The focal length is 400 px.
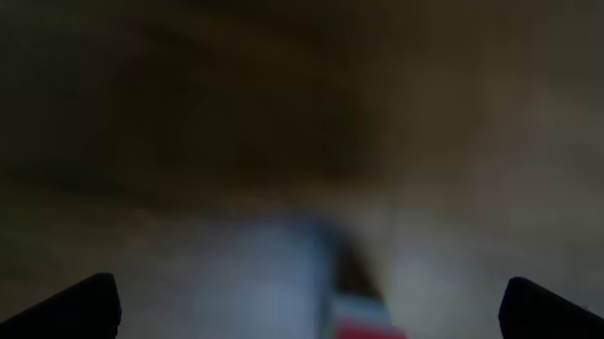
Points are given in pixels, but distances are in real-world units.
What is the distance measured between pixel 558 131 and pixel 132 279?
188 mm

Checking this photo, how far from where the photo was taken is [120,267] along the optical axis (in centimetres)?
16.7

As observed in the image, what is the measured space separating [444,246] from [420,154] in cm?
4.1

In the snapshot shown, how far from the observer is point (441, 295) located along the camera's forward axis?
17.2 centimetres

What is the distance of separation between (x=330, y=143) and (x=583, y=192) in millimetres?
110

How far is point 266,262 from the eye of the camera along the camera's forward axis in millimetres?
168

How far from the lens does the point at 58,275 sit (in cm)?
16.7

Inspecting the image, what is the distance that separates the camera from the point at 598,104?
161 millimetres

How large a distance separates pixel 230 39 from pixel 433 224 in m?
0.11

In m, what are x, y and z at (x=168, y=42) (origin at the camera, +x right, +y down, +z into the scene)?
(-0.052, -0.050, 0.153)

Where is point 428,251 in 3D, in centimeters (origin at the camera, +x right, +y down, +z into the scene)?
(5.4, 3.5, 16.9)

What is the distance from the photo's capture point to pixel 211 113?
0.517 feet

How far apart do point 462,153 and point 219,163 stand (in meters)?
0.10

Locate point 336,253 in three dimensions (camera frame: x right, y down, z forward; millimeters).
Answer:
(15, 35, 168)

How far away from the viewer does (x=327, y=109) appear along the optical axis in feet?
0.52

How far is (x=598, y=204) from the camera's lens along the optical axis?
0.17 meters

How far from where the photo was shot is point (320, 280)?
17.0 cm

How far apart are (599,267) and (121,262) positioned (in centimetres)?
20.5
